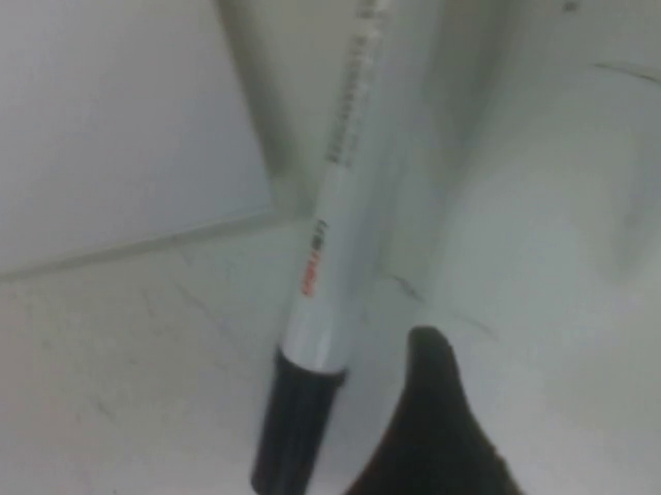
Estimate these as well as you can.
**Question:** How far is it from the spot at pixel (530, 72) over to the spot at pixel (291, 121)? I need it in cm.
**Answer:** Somewhere around 5.6 cm.

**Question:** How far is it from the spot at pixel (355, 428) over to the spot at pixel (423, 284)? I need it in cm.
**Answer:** Somewhere around 4.5 cm.

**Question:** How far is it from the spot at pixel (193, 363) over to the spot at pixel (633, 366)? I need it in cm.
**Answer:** Somewhere around 11.3 cm.

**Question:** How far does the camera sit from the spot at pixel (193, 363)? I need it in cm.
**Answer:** Around 16.8 cm.

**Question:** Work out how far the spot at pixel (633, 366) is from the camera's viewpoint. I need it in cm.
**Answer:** 15.8 cm or so.

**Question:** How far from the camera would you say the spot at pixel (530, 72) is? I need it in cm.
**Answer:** About 14.3 cm.

